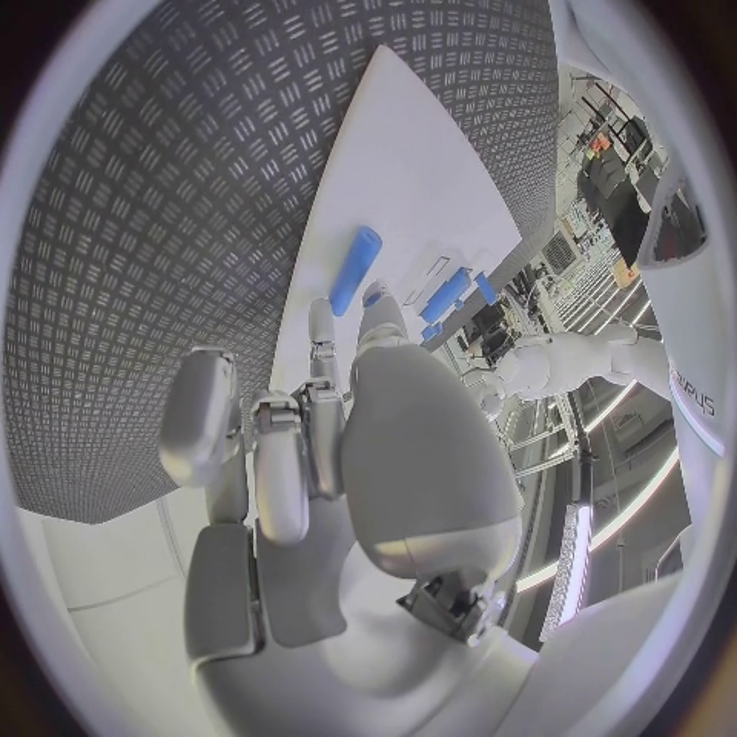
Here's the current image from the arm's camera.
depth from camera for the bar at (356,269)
112 mm
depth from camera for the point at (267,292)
113 mm
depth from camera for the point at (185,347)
99 mm
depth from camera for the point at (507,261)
354 mm
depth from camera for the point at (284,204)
77 mm
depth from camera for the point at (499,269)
371 mm
